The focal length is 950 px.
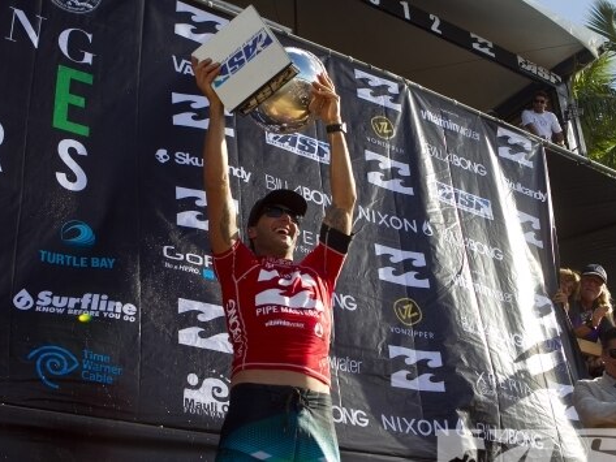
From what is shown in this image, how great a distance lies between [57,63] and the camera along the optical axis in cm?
486

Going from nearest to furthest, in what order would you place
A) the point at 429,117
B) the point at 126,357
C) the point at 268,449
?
the point at 268,449 → the point at 126,357 → the point at 429,117

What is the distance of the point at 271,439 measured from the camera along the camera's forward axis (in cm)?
339

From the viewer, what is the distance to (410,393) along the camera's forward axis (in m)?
5.28

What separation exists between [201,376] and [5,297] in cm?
100

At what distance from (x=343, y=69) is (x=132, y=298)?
2546 mm

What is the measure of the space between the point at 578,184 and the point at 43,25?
5298 mm

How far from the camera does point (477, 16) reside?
9.26 metres

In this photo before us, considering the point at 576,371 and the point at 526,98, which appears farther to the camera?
the point at 526,98

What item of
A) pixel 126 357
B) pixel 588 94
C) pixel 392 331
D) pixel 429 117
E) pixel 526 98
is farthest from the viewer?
pixel 588 94

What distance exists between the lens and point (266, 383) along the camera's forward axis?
11.6 feet

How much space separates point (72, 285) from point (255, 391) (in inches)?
49.7

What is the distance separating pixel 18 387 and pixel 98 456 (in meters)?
0.45

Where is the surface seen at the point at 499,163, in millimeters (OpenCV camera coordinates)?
(1408, -498, 6958)

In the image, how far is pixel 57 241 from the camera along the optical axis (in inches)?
173

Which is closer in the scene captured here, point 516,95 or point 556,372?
point 556,372

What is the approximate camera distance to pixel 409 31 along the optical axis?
9.65 m

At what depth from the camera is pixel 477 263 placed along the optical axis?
20.2 ft

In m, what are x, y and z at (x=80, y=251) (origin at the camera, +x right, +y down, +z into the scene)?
(-1.07, 0.10, 4.45)

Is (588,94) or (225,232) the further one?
(588,94)

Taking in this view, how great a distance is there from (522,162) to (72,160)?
12.3ft

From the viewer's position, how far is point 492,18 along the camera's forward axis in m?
9.28

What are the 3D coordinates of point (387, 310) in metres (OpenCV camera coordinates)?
(0.46, 0.46, 5.47)
